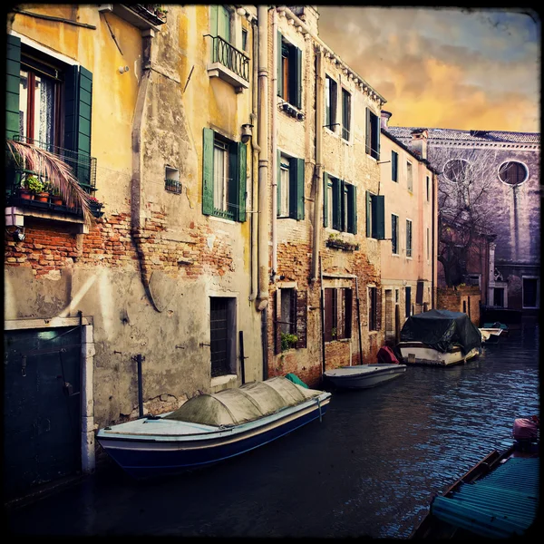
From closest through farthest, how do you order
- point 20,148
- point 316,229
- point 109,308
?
point 20,148 < point 109,308 < point 316,229

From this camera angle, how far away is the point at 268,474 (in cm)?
823

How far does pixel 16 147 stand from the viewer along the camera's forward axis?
6422mm

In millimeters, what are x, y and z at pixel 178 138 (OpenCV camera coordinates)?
(-1623, -2313, 9391)

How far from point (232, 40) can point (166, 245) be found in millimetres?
4804

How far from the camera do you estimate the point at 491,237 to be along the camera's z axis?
36.8m

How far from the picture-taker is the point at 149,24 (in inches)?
335

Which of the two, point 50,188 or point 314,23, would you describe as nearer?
point 50,188

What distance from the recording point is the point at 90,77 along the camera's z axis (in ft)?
25.4

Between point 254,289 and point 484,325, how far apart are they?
23.9 m

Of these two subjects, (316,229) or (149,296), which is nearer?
(149,296)

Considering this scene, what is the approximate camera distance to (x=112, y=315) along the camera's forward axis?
8055mm

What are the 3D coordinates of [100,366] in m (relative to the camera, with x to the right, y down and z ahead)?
(-2.48, 1.37, 7.85)

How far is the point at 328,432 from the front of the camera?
10.7m

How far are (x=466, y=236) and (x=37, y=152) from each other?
33.1 m

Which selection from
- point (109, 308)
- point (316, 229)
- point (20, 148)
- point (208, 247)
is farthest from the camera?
point (316, 229)

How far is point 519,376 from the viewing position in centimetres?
1748

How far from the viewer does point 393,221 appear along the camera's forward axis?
2139 cm

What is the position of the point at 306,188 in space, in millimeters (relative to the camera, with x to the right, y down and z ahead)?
(913, -2195, 14211)

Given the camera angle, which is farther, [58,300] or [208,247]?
[208,247]

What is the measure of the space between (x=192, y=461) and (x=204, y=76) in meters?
6.80

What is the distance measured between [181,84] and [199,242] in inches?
110

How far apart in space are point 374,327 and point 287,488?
1167 centimetres
